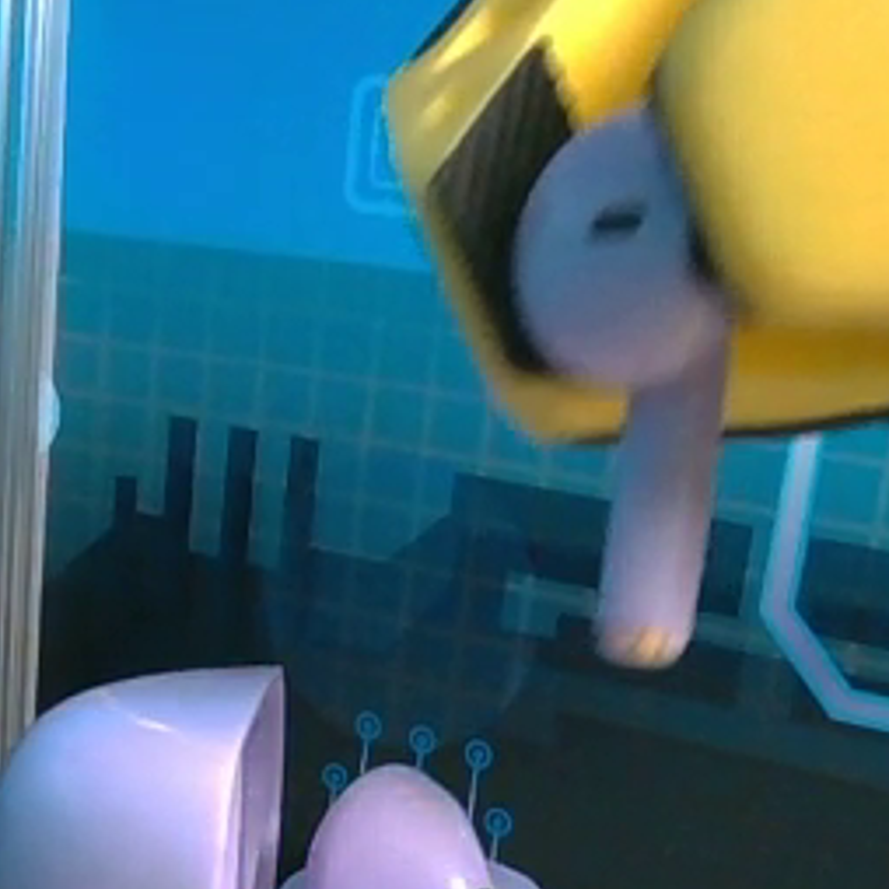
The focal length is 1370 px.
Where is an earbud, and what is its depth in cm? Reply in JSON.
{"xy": [397, 859], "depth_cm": 8.6}
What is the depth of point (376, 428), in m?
0.805
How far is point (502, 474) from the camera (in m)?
0.779
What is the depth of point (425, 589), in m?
0.812
